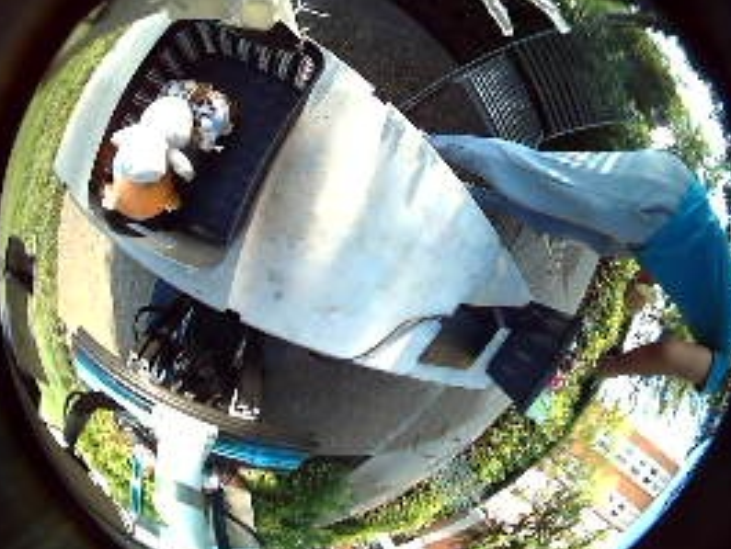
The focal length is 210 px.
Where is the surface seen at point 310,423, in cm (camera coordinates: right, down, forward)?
(-42.0, 113.4, 137.1)

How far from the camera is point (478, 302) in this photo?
2.271ft

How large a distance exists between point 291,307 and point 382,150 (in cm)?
40.7

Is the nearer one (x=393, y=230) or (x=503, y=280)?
(x=393, y=230)

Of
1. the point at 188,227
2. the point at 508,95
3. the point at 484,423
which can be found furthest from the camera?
the point at 484,423

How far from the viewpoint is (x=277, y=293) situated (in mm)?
444

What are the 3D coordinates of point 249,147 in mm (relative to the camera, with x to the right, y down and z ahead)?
(-217, -228, 310)

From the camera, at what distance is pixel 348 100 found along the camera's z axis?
33.9cm

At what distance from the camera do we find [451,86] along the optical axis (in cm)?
81.6

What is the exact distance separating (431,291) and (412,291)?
0.223 feet

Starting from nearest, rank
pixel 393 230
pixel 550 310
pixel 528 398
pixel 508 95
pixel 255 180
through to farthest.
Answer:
pixel 255 180, pixel 393 230, pixel 508 95, pixel 528 398, pixel 550 310

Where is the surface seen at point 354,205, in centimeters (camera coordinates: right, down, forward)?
(-2.4, -14.5, 42.7)

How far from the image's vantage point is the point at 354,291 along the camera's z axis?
50.4 cm

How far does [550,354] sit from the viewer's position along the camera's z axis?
25.69 inches

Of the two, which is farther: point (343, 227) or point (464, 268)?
point (464, 268)

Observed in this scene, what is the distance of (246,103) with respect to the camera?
0.274 m

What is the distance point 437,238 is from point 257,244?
0.434m

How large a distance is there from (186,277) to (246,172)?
259 millimetres

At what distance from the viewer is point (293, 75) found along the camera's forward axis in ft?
0.851

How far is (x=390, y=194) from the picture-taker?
445mm

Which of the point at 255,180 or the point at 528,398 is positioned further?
the point at 528,398

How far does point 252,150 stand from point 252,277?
0.832 feet

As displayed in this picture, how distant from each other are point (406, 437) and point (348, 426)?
0.883m
